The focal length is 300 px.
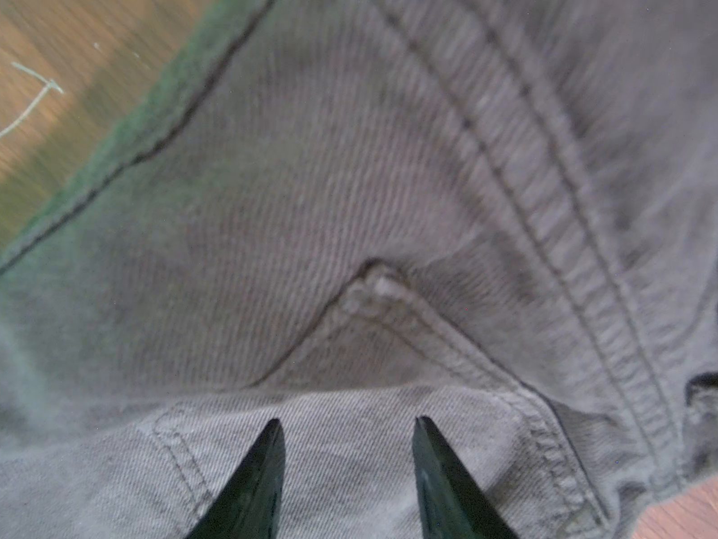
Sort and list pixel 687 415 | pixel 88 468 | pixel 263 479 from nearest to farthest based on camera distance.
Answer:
pixel 263 479
pixel 687 415
pixel 88 468

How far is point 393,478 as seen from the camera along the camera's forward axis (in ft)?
0.382

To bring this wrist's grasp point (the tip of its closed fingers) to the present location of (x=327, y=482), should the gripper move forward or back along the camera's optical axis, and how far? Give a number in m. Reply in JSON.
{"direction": "forward", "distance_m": 0.021}

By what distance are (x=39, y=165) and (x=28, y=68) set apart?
2.4 cm

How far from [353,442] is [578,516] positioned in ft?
0.277

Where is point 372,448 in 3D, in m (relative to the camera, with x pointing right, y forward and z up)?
(0.005, 0.113, -0.062)

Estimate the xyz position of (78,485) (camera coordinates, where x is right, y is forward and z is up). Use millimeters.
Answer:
(-108, 116, -78)

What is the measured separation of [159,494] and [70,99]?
0.130 metres

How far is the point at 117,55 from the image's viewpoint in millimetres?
83

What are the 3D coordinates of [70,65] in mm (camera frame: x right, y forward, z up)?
(-81, 84, 53)

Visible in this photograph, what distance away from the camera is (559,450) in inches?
4.18

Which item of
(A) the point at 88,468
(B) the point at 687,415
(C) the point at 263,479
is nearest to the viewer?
(C) the point at 263,479

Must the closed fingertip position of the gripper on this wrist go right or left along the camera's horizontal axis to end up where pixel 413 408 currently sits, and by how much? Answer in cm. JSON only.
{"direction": "right", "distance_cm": 2.0}

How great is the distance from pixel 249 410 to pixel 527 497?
105mm

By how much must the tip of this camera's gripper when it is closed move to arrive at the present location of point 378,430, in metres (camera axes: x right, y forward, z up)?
(0.007, 0.016, -0.005)

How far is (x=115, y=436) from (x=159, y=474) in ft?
0.068

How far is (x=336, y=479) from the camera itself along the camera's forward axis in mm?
116

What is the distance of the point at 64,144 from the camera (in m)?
0.089

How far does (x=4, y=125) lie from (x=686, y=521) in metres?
0.289

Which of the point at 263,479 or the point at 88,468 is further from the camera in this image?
the point at 88,468

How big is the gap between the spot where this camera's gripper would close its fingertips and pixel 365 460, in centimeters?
2.6

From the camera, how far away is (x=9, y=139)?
0.088m

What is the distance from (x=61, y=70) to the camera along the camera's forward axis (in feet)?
0.276

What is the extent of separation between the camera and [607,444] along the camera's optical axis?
0.101 m

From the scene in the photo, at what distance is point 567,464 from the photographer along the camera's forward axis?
10.7 centimetres

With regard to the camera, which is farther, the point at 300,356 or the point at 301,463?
the point at 301,463

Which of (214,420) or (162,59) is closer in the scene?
(162,59)
